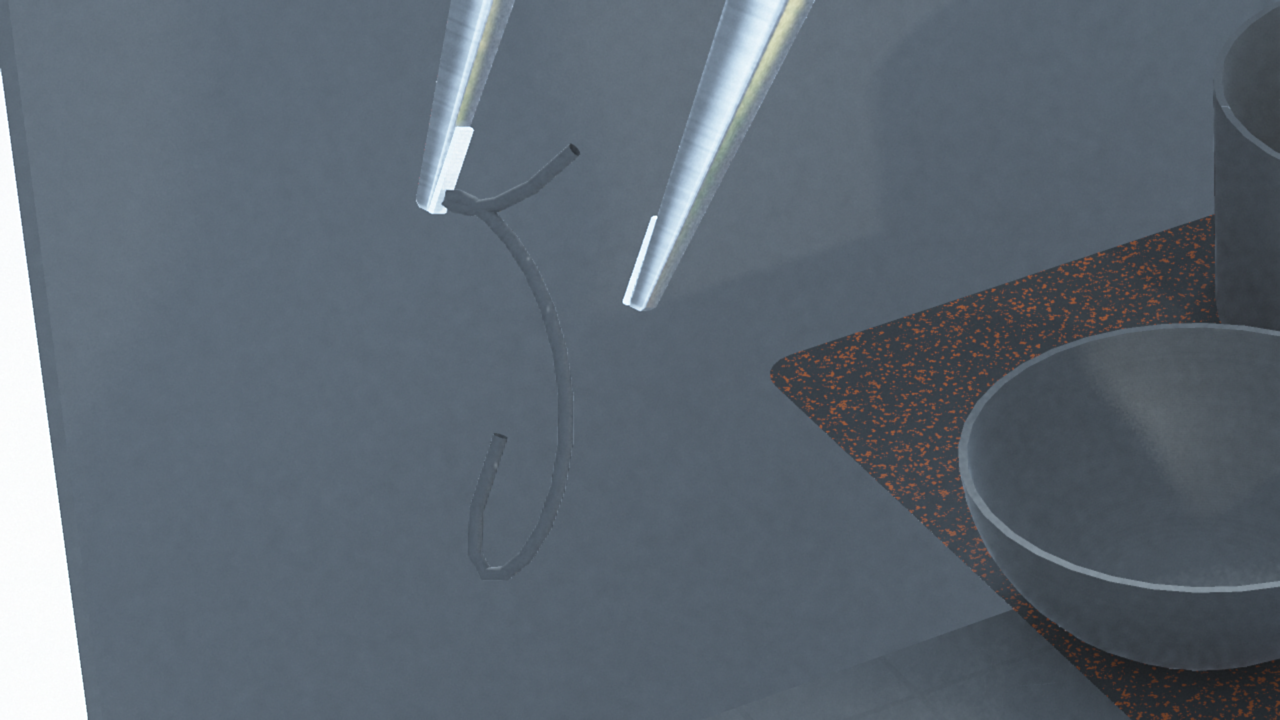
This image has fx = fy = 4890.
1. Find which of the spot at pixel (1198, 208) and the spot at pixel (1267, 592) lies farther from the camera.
The spot at pixel (1198, 208)
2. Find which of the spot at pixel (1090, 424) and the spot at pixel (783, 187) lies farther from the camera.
The spot at pixel (783, 187)
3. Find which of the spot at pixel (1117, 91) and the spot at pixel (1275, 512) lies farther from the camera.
The spot at pixel (1117, 91)
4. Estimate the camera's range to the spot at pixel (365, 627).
Approx. 2.01 metres
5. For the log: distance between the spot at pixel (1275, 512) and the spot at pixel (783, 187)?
Approx. 0.36 metres
